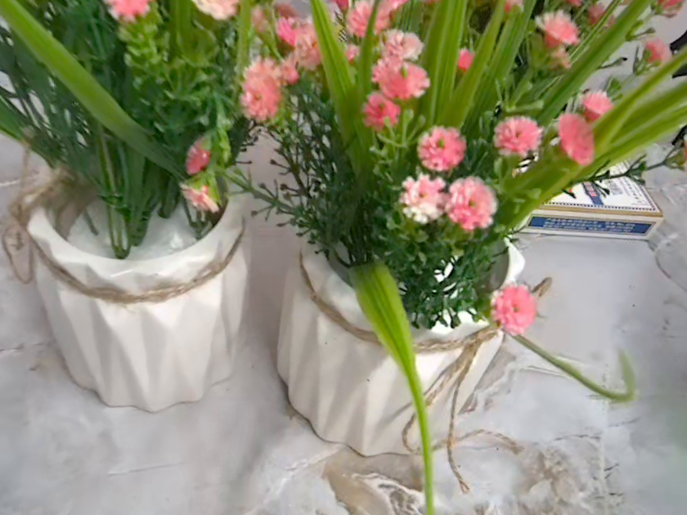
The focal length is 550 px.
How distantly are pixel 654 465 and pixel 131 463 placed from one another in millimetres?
237

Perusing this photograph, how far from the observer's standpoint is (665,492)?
25.6 cm

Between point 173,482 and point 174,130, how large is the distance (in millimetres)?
133

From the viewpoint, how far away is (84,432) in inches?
8.47

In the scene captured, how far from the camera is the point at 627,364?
12.08 inches

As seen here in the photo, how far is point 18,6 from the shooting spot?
0.128 m

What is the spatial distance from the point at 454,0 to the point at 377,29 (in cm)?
2.2

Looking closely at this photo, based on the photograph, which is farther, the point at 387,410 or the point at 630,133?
the point at 387,410

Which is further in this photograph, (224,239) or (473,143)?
(224,239)

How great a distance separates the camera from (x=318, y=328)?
0.672ft

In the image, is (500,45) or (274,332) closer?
(500,45)

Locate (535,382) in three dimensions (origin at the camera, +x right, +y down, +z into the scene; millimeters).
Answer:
(94, 61, 285)

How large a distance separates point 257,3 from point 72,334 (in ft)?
0.438

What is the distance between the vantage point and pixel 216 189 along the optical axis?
0.455 feet

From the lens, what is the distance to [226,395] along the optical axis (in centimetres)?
24.3

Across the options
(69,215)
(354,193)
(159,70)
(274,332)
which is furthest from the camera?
(274,332)

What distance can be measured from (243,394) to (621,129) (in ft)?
0.569

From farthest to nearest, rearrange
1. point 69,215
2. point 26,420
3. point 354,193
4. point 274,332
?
1. point 274,332
2. point 26,420
3. point 69,215
4. point 354,193

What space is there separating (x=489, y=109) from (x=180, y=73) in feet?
0.250

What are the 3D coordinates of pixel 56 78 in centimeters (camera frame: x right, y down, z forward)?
(-7.9, -4.5, 14.8)

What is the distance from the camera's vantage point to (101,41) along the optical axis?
143 millimetres

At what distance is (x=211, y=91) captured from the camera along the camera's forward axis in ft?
0.463

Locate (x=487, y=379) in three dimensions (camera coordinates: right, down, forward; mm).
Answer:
(69, 58, 279)
